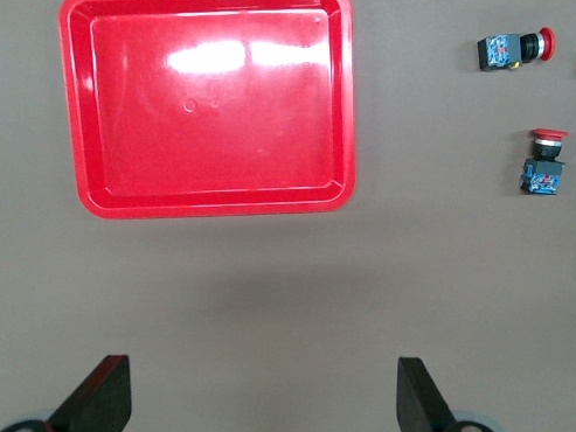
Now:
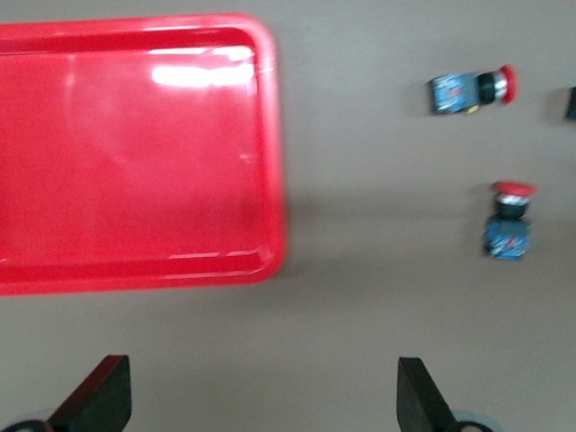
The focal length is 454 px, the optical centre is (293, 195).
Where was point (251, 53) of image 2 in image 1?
[329, 15]
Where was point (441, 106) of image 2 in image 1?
[488, 63]
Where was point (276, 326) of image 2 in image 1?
[343, 250]
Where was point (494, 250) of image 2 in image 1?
[531, 187]
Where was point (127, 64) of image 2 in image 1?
[227, 24]
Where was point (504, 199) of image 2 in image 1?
[541, 141]
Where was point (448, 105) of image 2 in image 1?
[494, 61]
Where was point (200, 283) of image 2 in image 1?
[284, 208]
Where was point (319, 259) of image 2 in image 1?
[382, 193]
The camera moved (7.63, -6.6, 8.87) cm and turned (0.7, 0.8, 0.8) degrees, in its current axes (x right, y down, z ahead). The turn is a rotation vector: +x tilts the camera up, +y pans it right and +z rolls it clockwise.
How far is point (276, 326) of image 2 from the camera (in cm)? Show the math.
Same point in image 1: (343, 250)
Lens distortion: small
With the camera's turn undone = (343, 250) rotated by (-0.7, -0.8, -0.8) degrees = (337, 255)
Disparity in y = 255 − 326 = -71 px
Pixels from centre = 255 − 195 = 60 px
Depth = (focal length × move down − pixels from centre × move ahead) / disparity = (454 × (-6.6) − 60 × 8.87) / (-71) = (-2996.4 − 532.2) / (-71) = -3528.6 / (-71) = 49.7 cm
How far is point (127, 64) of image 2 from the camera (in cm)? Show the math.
Same point in image 1: (227, 24)
Lens distortion: small
With the camera's turn undone = (227, 24) rotated by (-0.7, -0.8, -0.8) degrees = (218, 31)
Disparity in x = 218 − 127 = 91 px
Pixels from centre = 218 − 293 = -75 px
Depth = (focal length × move right − pixels from centre × move ahead) / disparity = (454 × 7.63 − (-75) × 8.87) / 91 = (3464.02 − (-665.25)) / 91 = 4129.27 / 91 = 45.4 cm
